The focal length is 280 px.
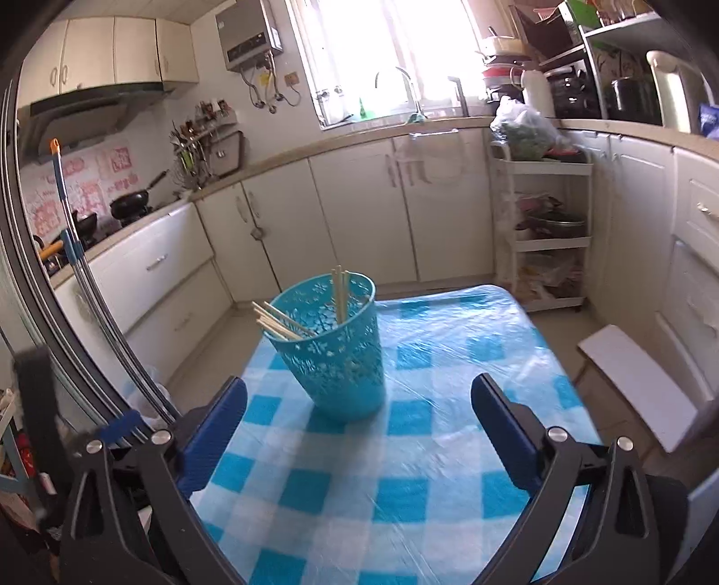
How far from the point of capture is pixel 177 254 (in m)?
1.15

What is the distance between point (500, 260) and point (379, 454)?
0.96m

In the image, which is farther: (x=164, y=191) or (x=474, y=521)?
(x=164, y=191)

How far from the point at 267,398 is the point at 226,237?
1.22m

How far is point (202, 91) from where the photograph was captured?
1293mm

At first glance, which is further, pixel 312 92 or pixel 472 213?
pixel 312 92

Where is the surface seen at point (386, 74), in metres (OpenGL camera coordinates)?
(0.158, 1.342, -1.223)

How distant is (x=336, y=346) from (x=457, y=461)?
0.19m

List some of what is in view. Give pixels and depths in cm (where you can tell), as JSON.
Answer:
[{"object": "mop handle", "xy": [77, 252]}, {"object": "white storage trolley", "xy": [548, 234], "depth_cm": 79.9}, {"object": "white stool", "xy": [637, 387]}, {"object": "table", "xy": [449, 360], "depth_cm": 38.9}]

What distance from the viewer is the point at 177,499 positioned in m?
0.04

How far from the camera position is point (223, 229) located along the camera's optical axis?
1323mm

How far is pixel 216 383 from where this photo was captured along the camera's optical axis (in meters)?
1.11

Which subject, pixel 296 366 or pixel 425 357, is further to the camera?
pixel 425 357

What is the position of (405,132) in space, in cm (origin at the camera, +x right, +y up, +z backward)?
(17.9, 66.2, -93.3)

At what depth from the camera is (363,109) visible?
1.37 m

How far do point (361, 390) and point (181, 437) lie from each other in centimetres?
25.9

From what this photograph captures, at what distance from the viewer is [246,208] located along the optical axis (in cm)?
123.8

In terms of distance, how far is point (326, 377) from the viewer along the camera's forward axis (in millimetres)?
283
